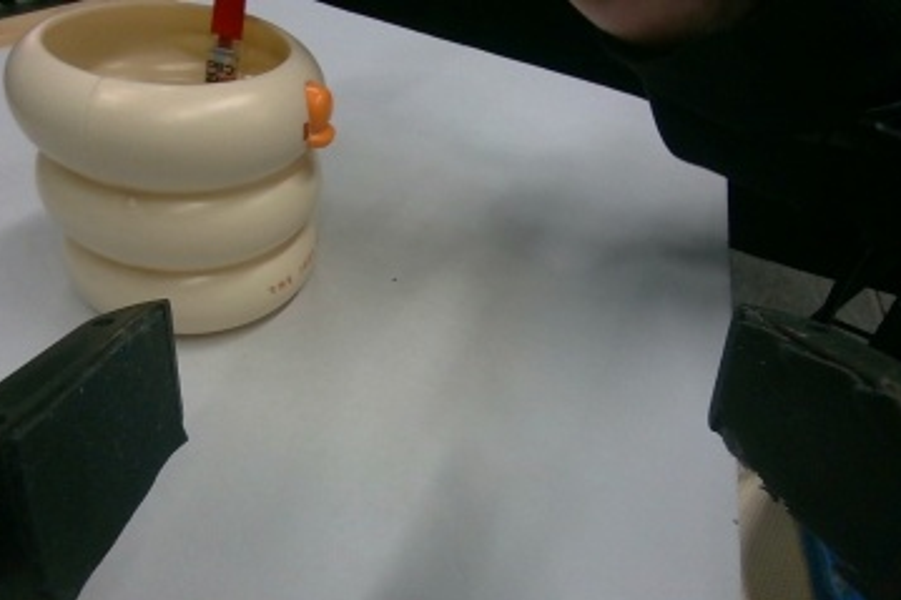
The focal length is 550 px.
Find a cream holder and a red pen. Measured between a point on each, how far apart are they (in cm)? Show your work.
Cream holder: at (176, 174), depth ≈ 16.3 cm
Red pen: at (219, 69), depth ≈ 20.7 cm
Difference across the image ≈ 5.1 cm
Depth difference = 20.7 − 16.3 = 4.4 cm
Total distance = √(difference across the image² + depth difference²) = √(5.1² + 4.4²) = 6.7 cm
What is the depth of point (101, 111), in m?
0.153
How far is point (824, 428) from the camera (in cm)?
6.9
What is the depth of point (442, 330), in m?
0.242
